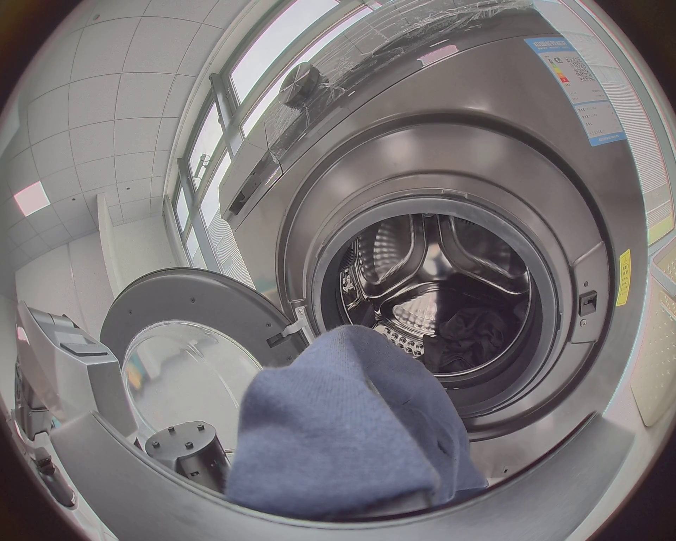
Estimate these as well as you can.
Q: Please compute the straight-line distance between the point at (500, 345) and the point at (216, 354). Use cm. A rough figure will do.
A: They're about 47 centimetres apart.
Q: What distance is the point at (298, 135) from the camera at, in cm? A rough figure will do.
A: That's 19 centimetres.
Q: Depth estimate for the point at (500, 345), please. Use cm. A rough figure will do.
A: The depth is 23 centimetres.
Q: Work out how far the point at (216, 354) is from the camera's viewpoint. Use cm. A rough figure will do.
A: It's about 25 centimetres away.
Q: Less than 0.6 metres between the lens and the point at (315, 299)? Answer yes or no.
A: Yes.
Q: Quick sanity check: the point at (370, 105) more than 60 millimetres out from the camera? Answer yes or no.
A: Yes.
